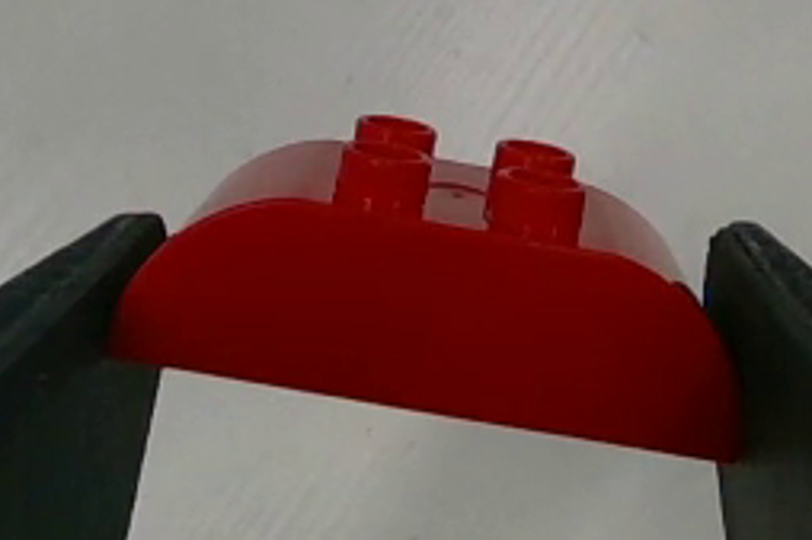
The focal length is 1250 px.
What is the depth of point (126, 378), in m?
0.132
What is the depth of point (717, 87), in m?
0.303
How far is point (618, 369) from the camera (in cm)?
11.8
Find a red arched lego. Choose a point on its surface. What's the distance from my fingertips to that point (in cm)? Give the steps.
Where the fingertips would meet: at (423, 251), depth ≈ 14.9 cm
Red arched lego: at (388, 273), depth ≈ 11.7 cm
Forward = object depth - fingertip depth = 11.7 - 14.9 = -3.2 cm
Right of the fingertips ≈ -0.2 cm
Down from the fingertips ≈ -0.2 cm
Straight-line distance = √(forward² + right² + down²) = √((-3.2)² + (-0.2)² + (-0.2)²) = 3.2 cm
